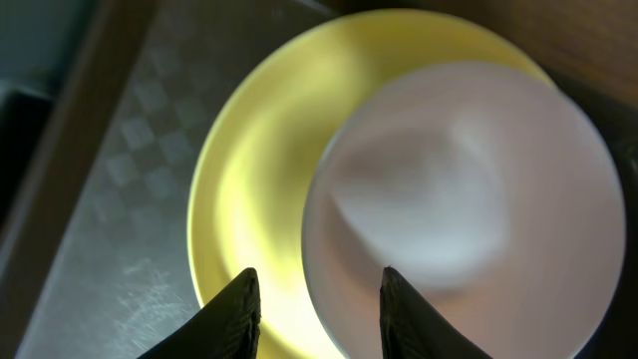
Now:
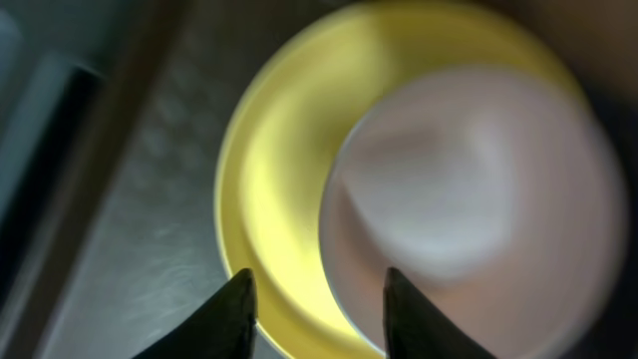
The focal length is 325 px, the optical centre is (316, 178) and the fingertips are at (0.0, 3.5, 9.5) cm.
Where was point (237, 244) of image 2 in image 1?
[209, 267]
